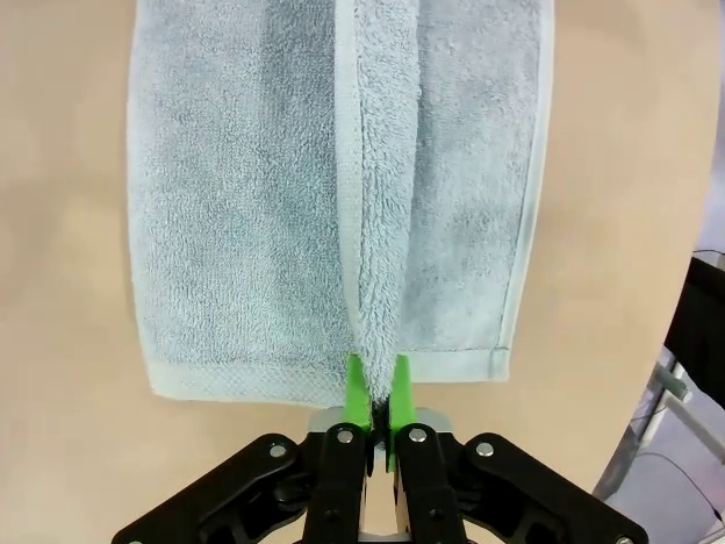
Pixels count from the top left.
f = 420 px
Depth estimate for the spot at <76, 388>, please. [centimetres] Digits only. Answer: 19.1
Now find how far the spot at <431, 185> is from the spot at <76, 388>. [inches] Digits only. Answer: 8.5
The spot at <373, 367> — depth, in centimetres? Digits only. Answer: 13.0
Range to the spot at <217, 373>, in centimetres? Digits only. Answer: 18.3
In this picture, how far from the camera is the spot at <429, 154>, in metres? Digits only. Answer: 0.169
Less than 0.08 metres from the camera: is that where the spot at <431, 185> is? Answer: no
